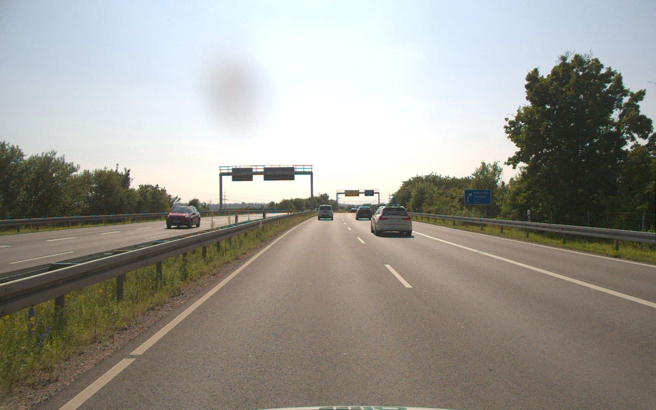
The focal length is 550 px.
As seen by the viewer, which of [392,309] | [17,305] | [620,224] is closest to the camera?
[17,305]

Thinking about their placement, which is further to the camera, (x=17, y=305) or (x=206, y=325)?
(x=206, y=325)

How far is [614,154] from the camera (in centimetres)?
2748

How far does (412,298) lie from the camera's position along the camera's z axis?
9.04 m

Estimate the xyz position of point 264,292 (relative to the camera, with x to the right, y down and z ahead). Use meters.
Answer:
(-1.19, 1.50, 9.52)

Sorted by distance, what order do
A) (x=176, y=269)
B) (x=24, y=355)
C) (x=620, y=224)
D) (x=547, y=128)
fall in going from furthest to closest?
(x=547, y=128)
(x=620, y=224)
(x=176, y=269)
(x=24, y=355)

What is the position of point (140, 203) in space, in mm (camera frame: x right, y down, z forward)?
(-22487, 253, 64250)

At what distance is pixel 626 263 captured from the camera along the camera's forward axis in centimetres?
1516

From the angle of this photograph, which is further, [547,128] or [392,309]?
[547,128]

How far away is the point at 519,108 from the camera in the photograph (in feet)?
106

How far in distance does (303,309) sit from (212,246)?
862 cm

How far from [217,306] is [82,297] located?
186 centimetres

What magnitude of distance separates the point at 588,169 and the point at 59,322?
87.5ft

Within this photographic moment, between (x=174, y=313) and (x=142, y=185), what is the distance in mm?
61154

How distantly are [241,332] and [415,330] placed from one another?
211cm

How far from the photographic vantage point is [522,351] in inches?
229

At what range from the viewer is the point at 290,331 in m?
6.61

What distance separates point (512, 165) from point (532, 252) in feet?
46.2

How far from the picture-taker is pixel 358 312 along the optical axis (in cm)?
780

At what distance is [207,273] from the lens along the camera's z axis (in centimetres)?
1220

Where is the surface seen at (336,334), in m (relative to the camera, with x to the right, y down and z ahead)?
(0.03, 1.49, 6.52)

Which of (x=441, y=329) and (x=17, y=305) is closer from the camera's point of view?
(x=17, y=305)

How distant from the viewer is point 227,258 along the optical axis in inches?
578
